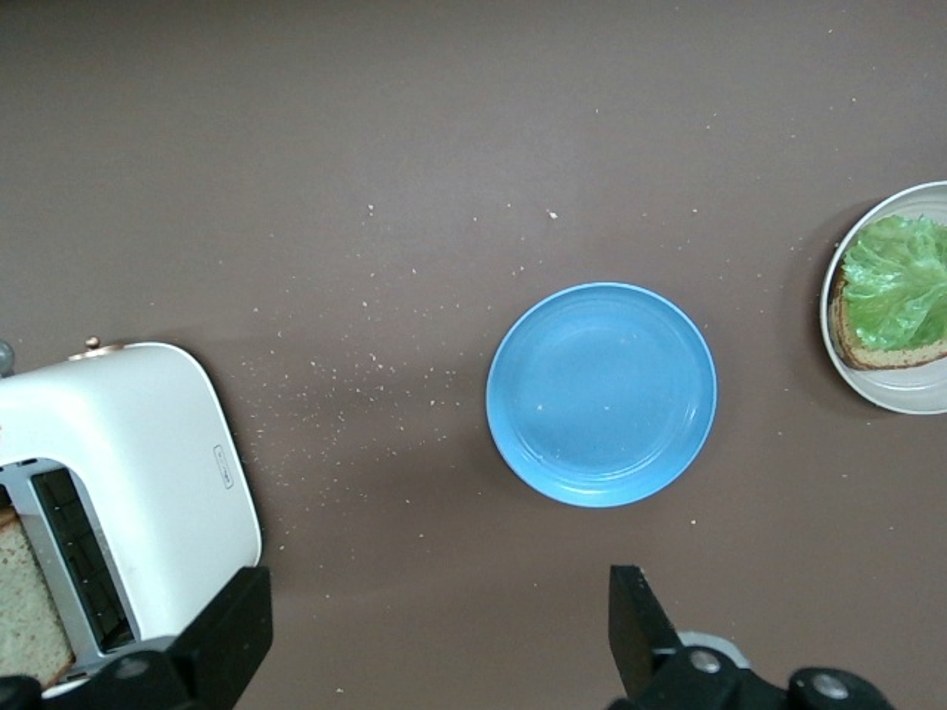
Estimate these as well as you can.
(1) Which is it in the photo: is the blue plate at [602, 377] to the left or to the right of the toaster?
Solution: right
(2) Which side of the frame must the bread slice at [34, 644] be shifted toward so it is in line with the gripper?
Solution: right
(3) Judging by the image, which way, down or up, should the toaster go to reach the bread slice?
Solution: down
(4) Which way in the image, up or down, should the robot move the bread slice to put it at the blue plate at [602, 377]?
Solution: up
